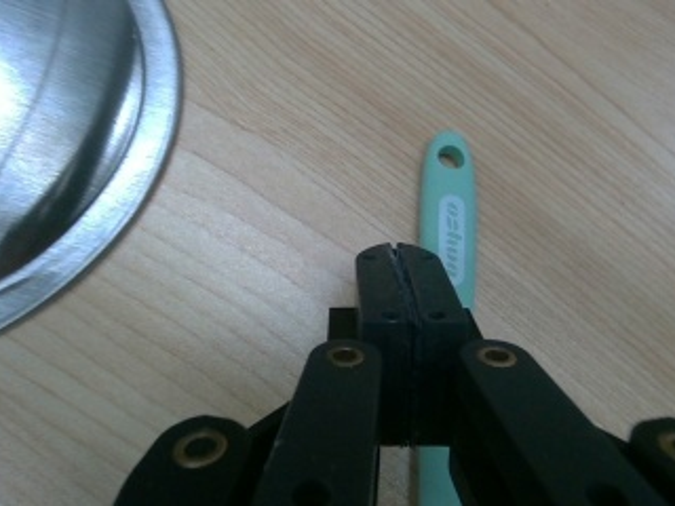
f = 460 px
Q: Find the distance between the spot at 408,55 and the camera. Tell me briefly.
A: The depth of the spot at 408,55 is 5.6 in.
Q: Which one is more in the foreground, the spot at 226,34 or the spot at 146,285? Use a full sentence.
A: From the camera's viewpoint, the closer of the spot at 226,34 and the spot at 146,285 is the spot at 146,285.
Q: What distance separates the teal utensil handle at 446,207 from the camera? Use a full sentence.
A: Looking through the camera, the teal utensil handle at 446,207 is about 4.8 in away.
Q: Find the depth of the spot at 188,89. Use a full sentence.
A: The photo places the spot at 188,89 at a depth of 5.2 in.
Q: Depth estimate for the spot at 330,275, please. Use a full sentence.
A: Looking through the camera, the spot at 330,275 is about 4.7 in away.
